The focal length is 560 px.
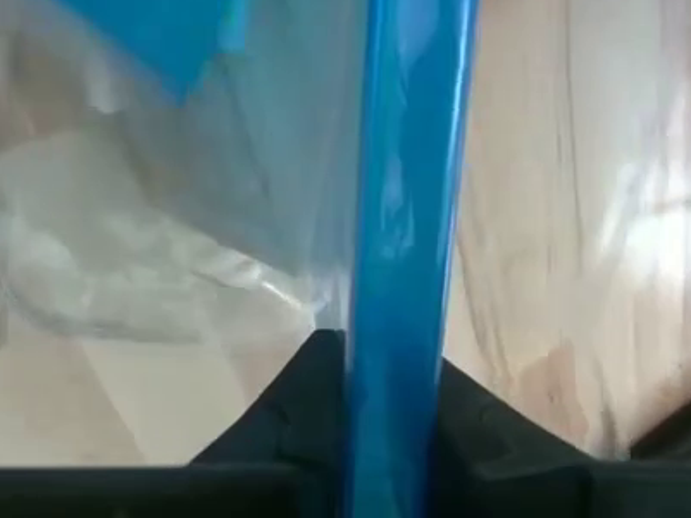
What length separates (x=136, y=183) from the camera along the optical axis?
0.176m

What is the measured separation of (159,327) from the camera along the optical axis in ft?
0.636

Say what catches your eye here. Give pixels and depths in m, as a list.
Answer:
- blue case [404,202]: 0.066 m

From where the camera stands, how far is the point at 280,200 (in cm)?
20.3

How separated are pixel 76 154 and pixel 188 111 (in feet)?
0.122

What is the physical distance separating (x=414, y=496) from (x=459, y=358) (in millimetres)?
209

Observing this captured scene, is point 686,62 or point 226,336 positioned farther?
point 686,62

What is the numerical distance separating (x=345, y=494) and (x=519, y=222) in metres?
0.217

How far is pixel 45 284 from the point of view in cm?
17.0

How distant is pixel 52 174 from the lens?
0.162m

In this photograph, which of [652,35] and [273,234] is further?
[652,35]

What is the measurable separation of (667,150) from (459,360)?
159 mm

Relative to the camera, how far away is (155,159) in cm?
17.6

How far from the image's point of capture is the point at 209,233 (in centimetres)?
19.3

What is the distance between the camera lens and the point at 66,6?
5.97 inches

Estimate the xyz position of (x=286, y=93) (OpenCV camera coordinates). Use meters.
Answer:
(-0.021, -0.057, 0.192)

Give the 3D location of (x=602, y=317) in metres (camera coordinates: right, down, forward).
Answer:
(0.141, 0.032, 0.321)
